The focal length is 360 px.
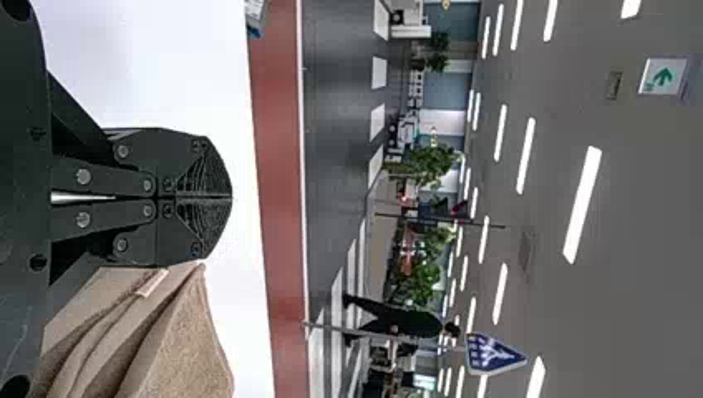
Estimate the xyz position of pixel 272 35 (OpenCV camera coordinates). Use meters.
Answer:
(-0.525, -1.077, 2.379)

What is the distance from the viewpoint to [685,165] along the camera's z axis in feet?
7.639

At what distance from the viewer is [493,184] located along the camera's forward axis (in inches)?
331.39

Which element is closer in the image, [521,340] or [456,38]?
[521,340]

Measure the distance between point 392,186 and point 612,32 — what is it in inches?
234.26

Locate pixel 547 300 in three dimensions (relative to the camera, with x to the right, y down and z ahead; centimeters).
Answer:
(244.0, 128.8, 443.4)

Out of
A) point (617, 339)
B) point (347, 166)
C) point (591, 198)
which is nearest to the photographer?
point (617, 339)

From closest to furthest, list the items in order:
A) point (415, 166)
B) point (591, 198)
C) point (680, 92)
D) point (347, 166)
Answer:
point (680, 92), point (591, 198), point (347, 166), point (415, 166)

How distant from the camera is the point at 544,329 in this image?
446.6 centimetres

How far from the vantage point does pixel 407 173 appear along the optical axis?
875.6 cm

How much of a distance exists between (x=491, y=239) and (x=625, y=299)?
17.598 feet

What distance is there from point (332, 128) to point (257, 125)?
5.988 ft

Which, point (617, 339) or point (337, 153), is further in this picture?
point (337, 153)

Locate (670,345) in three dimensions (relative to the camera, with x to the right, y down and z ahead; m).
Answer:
(2.073, 0.965, 2.315)

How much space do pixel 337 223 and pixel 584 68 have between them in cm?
339.7

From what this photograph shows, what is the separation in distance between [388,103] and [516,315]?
540.4 centimetres

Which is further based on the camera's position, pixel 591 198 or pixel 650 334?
pixel 591 198

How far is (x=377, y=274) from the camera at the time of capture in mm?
8269

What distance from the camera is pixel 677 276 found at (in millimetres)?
2305

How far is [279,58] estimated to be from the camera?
99.06 inches

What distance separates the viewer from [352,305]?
614.9 cm

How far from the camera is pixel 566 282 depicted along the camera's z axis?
3978mm

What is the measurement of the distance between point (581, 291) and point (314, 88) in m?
3.305
